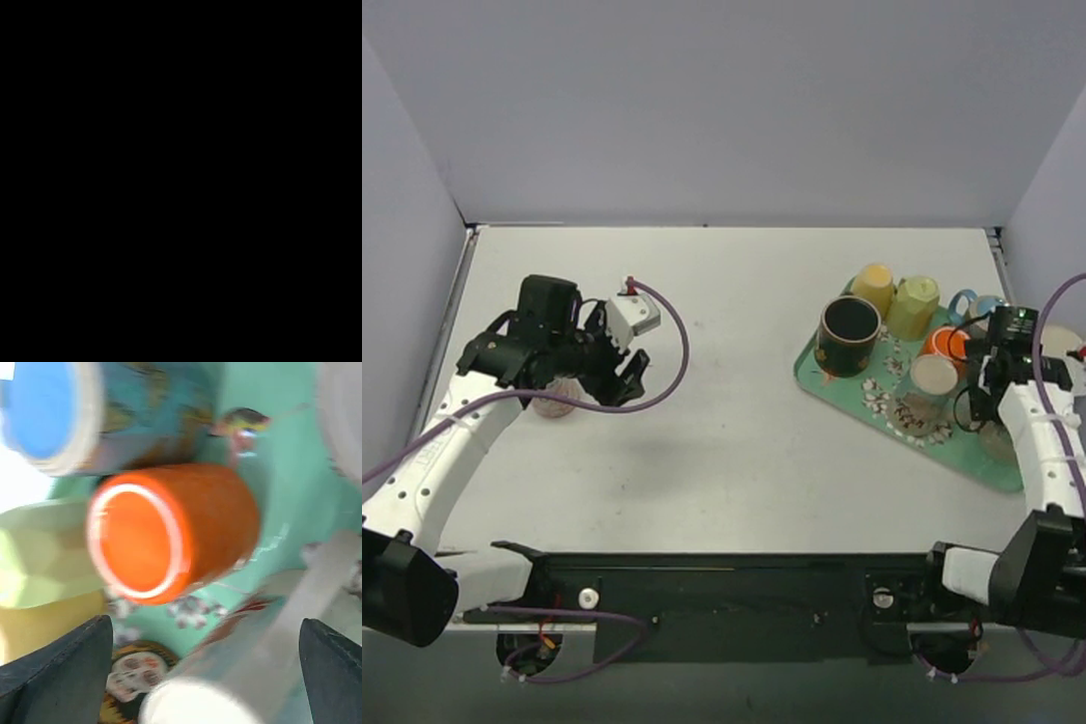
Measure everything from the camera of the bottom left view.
Q: Say how far the orange mug located at (169, 530) is from the blue-ended mug located at (50, 390).
A: 9.3 cm.
Q: Give the depth of the orange mug located at (169, 530) relative to the camera.
A: 22.7 cm.
Q: Let's figure out how wide the orange mug located at (169, 530) is.
A: 7.6 cm.
Q: Guess the length of the orange mug located at (169, 530).
A: 11.5 cm.
Q: the depth at the blue-ended mug located at (50, 390)?
A: 20.5 cm.
